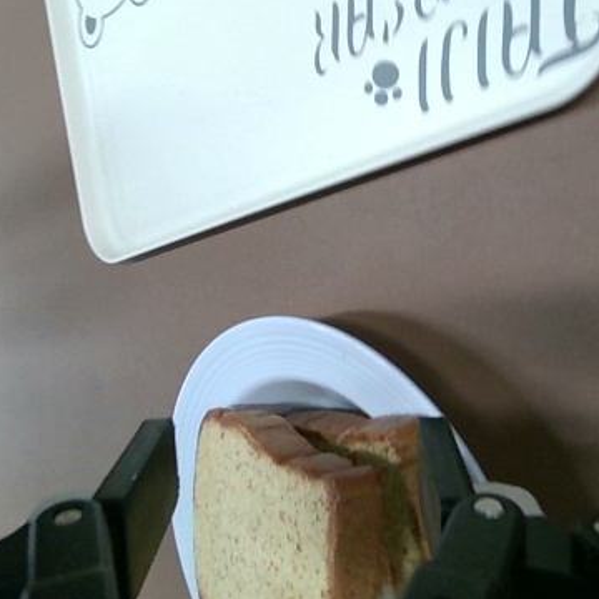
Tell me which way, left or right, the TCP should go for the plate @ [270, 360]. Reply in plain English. Going by the photo, left.
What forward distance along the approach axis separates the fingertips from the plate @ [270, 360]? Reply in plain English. 0.137 m ahead.
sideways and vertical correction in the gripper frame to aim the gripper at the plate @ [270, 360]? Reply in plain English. You'd move 0.020 m to the left and 0.027 m down.
